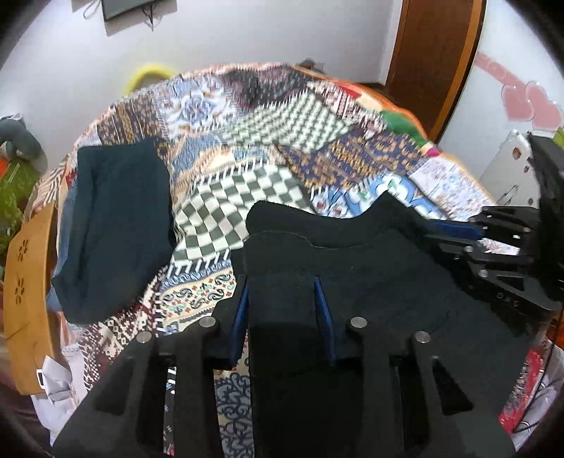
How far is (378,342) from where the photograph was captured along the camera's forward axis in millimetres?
63

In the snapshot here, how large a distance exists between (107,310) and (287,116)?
0.50 metres

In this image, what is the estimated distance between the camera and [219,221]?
0.23 meters

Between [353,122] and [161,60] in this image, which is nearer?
[353,122]

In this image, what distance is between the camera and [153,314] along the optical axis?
0.597 ft

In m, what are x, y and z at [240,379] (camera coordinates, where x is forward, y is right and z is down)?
(0.125, -0.030, 0.108)

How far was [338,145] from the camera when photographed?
14.89 inches

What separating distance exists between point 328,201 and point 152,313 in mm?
244

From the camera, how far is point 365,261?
6.09 inches

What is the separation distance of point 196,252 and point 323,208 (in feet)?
0.52

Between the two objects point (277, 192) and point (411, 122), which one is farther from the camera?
point (411, 122)

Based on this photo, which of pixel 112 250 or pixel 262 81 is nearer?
pixel 112 250

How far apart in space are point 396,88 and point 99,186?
2368 mm

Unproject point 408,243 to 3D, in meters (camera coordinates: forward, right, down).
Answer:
(0.165, 0.108, 0.014)

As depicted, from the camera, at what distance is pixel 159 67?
33.40 inches

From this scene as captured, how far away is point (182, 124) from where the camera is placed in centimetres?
44.2

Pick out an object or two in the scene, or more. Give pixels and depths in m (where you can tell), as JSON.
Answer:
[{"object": "black pants", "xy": [370, 282], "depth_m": 0.144}, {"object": "patchwork quilt", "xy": [247, 197], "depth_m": 0.248}, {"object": "wooden door", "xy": [434, 53]}, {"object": "wooden board", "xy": [28, 282]}]

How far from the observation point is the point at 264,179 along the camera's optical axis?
0.27 m
